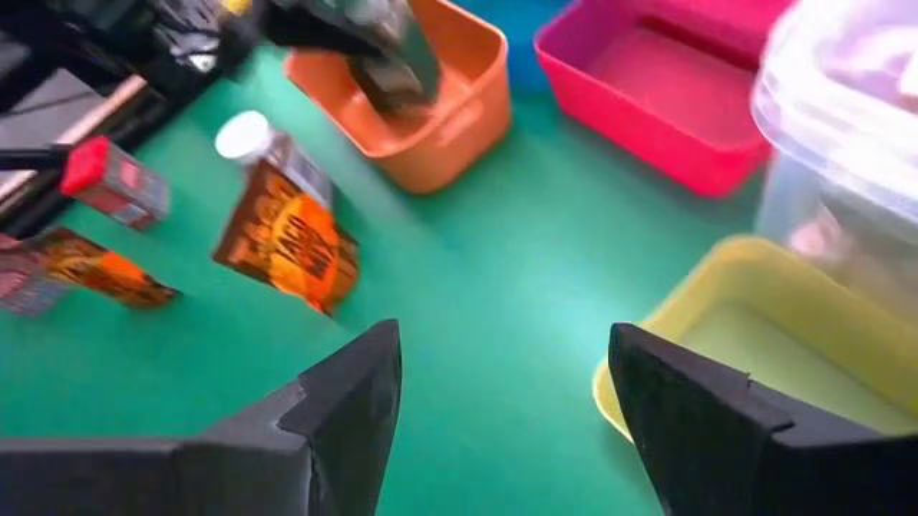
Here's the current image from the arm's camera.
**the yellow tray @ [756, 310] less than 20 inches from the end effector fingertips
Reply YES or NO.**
YES

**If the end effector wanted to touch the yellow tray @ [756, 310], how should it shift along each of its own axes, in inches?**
6.8 inches to the right / 2.9 inches down / 6.6 inches forward

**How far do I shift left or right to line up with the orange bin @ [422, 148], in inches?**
1.7 inches to the left

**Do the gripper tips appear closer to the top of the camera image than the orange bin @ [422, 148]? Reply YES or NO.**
NO

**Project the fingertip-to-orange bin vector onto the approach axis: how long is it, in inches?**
10.6 inches

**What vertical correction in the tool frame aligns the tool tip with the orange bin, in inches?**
0.5 inches up

